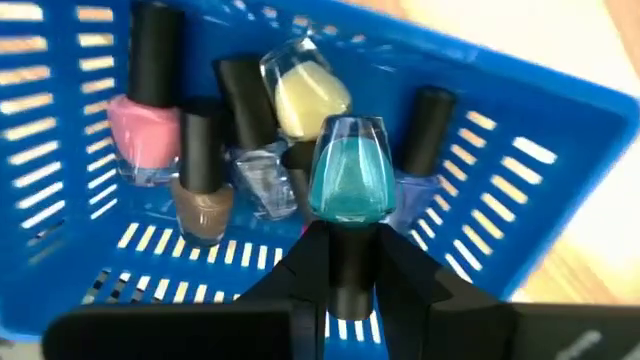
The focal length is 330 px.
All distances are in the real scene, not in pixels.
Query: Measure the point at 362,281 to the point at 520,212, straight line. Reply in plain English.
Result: They're about 5.3 cm apart.
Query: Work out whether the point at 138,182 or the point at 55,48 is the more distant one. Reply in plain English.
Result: The point at 138,182, by depth.
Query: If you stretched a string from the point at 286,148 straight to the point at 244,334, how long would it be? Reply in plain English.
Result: Approximately 8.8 cm.
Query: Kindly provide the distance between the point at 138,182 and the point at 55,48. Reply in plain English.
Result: Estimated: 5.1 cm.
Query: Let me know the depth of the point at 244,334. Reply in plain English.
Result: Roughly 3.5 cm from the viewpoint.
